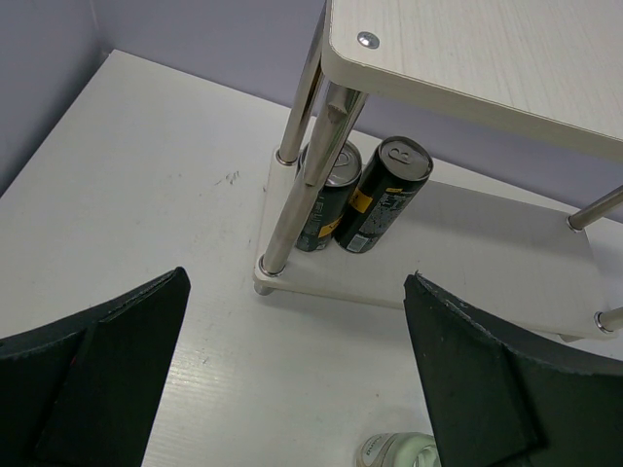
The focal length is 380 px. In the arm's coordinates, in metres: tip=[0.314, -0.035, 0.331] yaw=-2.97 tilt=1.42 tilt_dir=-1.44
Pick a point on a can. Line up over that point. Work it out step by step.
Can: pixel (399, 169)
Going straight down, the gripper lands at: (224, 395)
Offset right in the picture ≈ 0.118 m
Offset up in the picture ≈ 0.169 m
Picture right, in the arm's axes = (cos(yaw), sin(yaw)) = (cos(-2.97), sin(-2.97)) = (-0.985, -0.171)
Picture up, in the arm's axes = (-sin(yaw), cos(yaw)) = (0.171, -0.985)
Move = offset right × picture right + offset up × picture up = 0.118 × (-0.985, -0.171) + 0.169 × (0.171, -0.985) = (-0.087, -0.187) m
New position = tip + move = (0.314, -0.035) + (-0.087, -0.187) = (0.227, -0.222) m
Length of the move = √((-0.087)² + (-0.187)²) = 0.206 m
Lined up before the move (within 0.02 m)? 0.206 ≥ 0.02, so no
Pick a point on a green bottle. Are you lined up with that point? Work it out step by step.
Green bottle: pixel (385, 449)
Going straight down, the gripper lands at: (224, 395)
Offset right in the picture ≈ 0.145 m
Offset up in the picture ≈ -0.052 m
Picture right, in the arm's axes = (cos(yaw), sin(yaw)) = (cos(-2.97), sin(-2.97)) = (-0.985, -0.171)
Picture up, in the arm's axes = (-sin(yaw), cos(yaw)) = (0.171, -0.985)
Move = offset right × picture right + offset up × picture up = 0.145 × (-0.985, -0.171) + (-0.052) × (0.171, -0.985) = (-0.152, 0.026) m
New position = tip + move = (0.314, -0.035) + (-0.152, 0.026) = (0.162, -0.009) m
Length of the move = √((-0.152)² + 0.026²) = 0.154 m
Lined up (within 0.02 m)? 0.154 ≥ 0.02, so no
